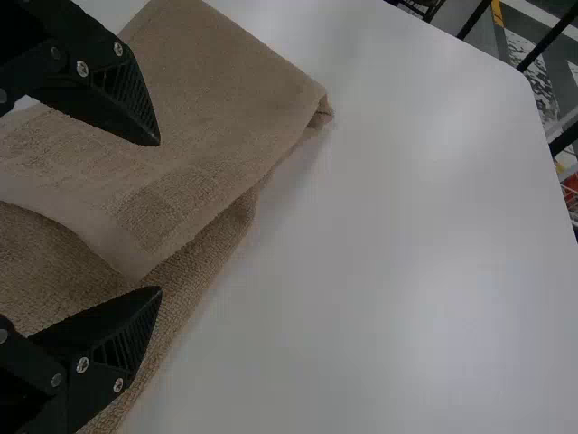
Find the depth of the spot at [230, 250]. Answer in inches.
approximately 9.6 inches
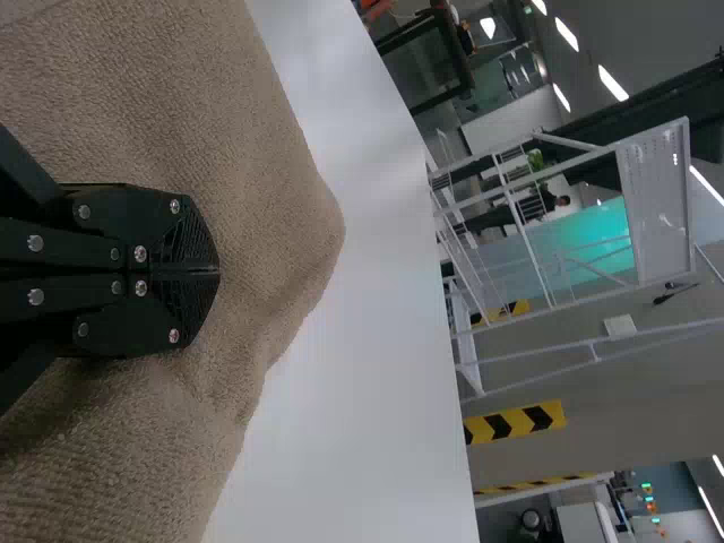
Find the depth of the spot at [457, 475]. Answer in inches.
approximately 17.6 inches
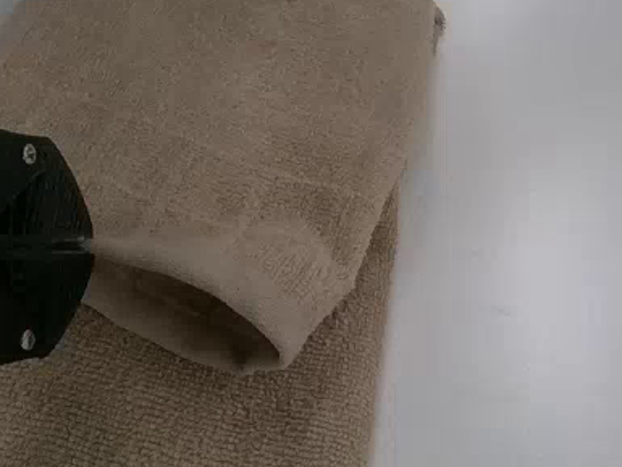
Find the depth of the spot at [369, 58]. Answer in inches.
approximately 12.0 inches
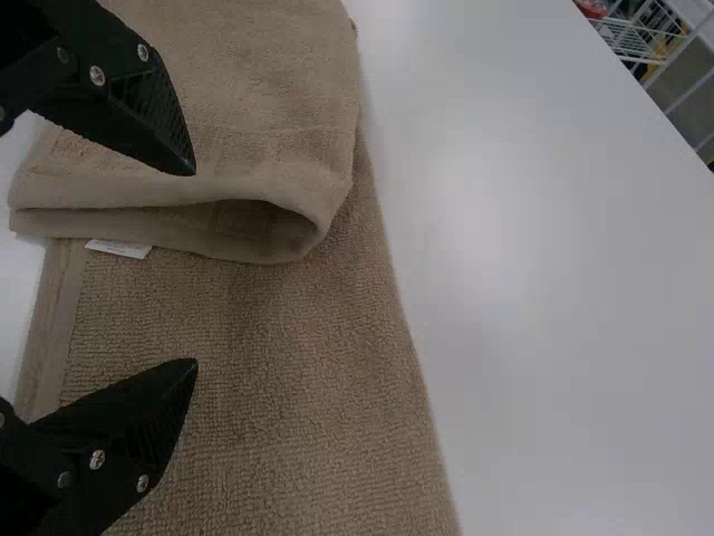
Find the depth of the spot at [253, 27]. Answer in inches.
approximately 11.4 inches
